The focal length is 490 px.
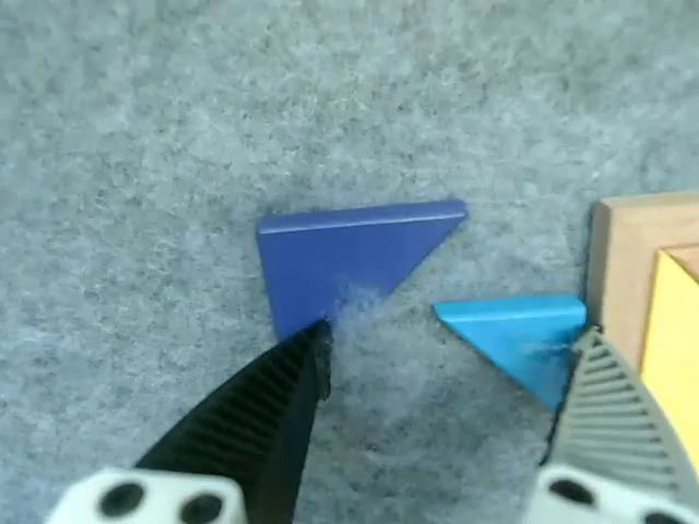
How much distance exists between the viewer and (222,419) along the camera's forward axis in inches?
3.65

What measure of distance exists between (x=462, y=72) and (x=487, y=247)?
0.132ft

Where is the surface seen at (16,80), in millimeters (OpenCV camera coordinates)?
(-73, -40, 109)

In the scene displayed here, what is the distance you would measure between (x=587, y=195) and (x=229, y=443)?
9.3 centimetres

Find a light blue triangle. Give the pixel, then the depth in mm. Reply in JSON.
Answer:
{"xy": [519, 333], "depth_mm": 117}

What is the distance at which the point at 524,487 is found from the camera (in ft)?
0.477

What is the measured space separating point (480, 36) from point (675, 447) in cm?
8.4

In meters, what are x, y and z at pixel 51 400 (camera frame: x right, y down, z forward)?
(-0.083, 0.039, 0.139)

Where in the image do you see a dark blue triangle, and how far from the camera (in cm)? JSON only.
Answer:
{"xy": [338, 255], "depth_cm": 11.6}

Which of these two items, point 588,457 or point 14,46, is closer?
point 588,457

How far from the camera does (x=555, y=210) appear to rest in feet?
0.377

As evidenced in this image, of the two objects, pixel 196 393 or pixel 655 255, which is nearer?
pixel 655 255

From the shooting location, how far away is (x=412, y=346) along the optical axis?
0.129m

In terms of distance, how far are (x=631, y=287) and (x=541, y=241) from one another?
22 mm

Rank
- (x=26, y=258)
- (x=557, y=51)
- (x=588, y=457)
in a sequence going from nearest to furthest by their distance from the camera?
(x=588, y=457), (x=557, y=51), (x=26, y=258)

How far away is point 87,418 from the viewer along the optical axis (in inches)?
5.55

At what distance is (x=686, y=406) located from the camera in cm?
12.2

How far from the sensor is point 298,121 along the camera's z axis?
10.9 cm

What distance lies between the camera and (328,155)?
0.112 m
